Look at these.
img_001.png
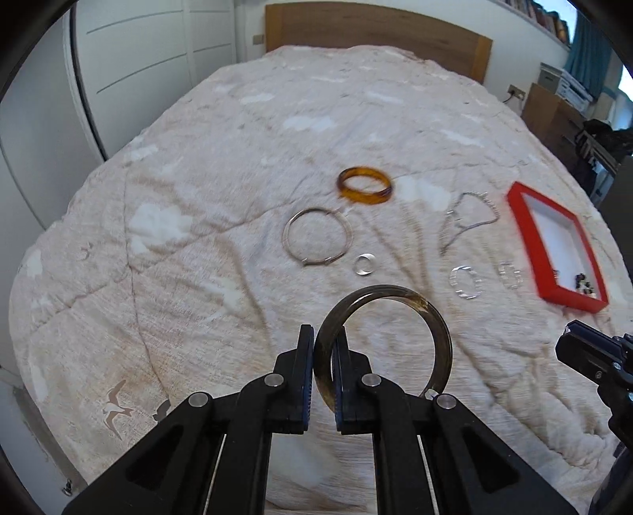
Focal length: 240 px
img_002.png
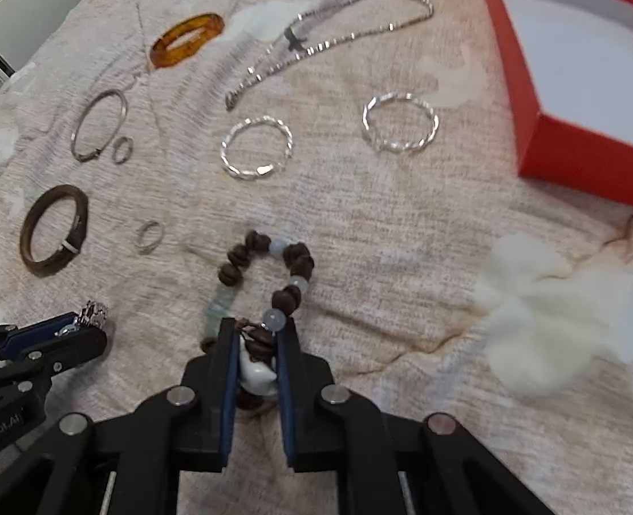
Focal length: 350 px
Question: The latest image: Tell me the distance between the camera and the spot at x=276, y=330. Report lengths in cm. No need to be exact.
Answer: It's roughly 11 cm from the lens.

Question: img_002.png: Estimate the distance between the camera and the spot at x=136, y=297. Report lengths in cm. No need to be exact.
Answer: 17 cm, roughly.

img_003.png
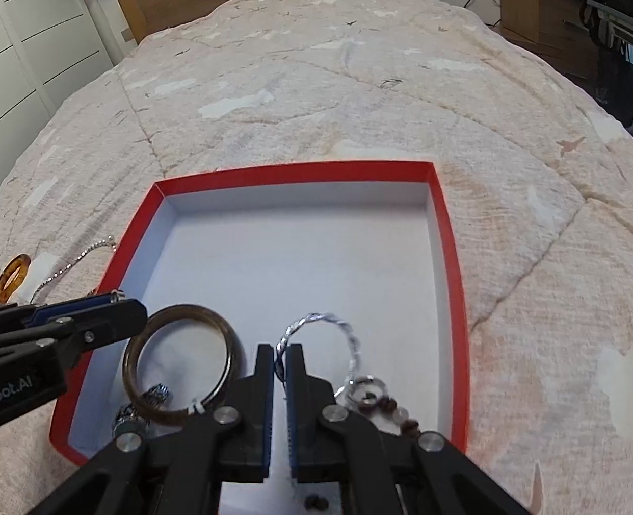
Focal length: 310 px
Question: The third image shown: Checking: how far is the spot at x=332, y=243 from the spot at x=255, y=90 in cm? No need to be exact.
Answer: Around 34 cm.

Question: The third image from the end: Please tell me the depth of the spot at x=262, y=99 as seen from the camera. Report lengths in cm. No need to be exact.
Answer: Close to 52 cm.

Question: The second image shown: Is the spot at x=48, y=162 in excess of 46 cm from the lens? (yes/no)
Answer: no

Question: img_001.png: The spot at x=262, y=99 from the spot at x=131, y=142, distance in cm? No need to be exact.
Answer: Estimated: 40 cm.

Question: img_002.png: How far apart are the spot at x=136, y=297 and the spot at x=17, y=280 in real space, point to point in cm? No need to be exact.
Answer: Around 13 cm, point to point.

